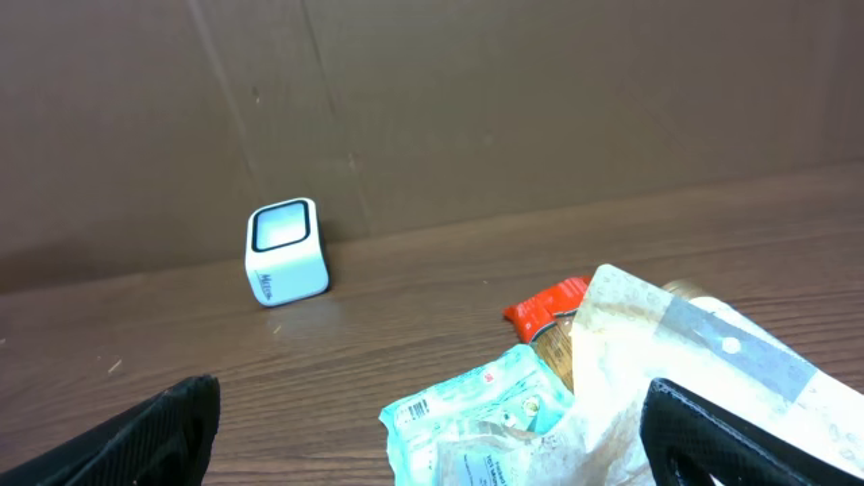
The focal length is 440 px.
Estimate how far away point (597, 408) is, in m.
0.212
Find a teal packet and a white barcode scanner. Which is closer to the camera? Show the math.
Teal packet: at (510, 393), depth ≈ 29.5 cm
White barcode scanner: at (286, 267), depth ≈ 51.7 cm
Depths: 29.5 < 51.7
Closer: teal packet
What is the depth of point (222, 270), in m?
0.664
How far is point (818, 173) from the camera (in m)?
0.545
